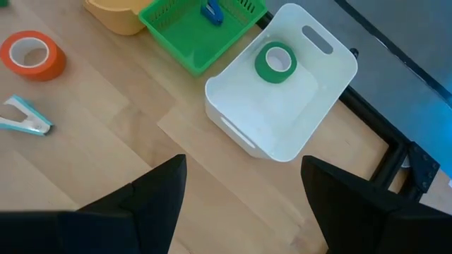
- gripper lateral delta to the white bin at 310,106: 13 cm to the right.
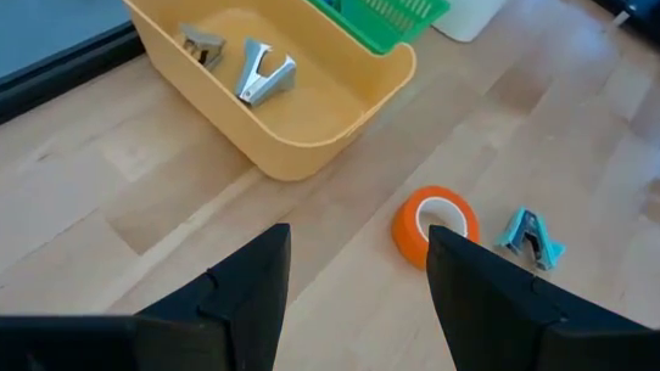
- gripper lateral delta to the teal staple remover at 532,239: 16 cm to the right.
